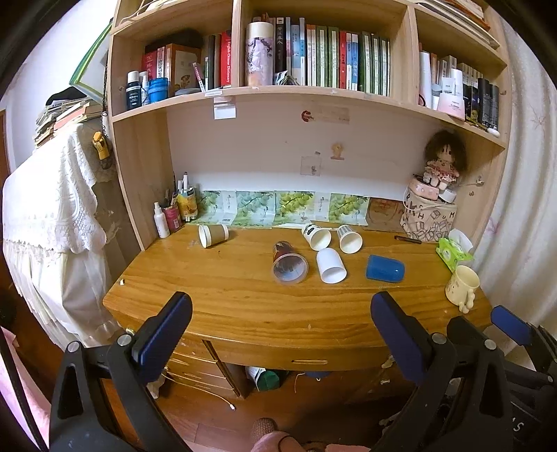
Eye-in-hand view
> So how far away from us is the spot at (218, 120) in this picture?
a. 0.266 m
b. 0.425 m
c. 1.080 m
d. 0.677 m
d
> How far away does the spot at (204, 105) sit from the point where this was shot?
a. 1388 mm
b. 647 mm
b
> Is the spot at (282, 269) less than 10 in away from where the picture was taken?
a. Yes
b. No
b
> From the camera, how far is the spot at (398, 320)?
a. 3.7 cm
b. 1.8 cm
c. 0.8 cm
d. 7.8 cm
d
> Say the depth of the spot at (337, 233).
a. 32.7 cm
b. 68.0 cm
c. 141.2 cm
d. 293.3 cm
b
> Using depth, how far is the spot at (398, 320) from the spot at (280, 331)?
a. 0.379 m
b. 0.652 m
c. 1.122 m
a
